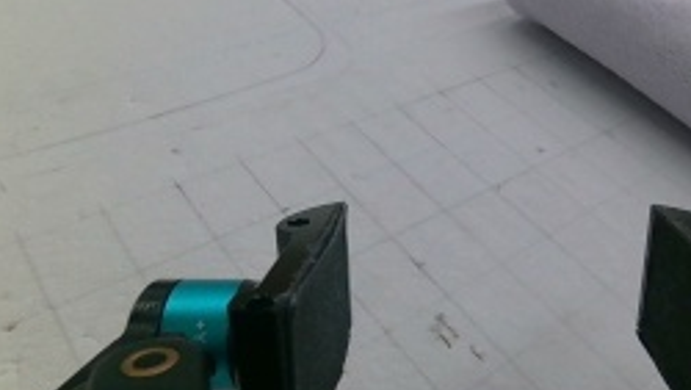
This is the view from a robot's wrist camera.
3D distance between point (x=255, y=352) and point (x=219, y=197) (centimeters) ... 10.6
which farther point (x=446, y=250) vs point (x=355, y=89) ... point (x=355, y=89)
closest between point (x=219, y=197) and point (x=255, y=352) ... point (x=255, y=352)
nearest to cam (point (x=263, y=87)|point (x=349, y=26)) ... point (x=263, y=87)
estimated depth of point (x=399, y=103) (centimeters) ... 21.2
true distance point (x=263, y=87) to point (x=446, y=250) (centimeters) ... 9.1
